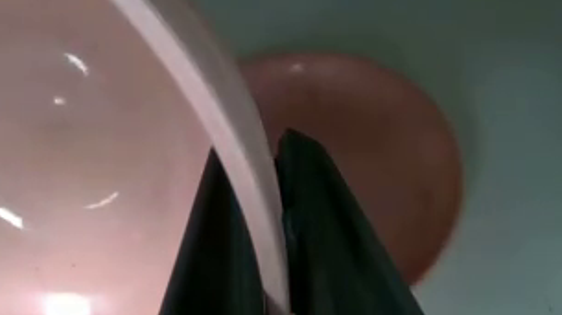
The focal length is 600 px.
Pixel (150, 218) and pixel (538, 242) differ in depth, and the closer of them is pixel (150, 218).
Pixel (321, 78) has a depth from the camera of 31 centimeters.
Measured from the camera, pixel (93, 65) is 14 centimeters away.
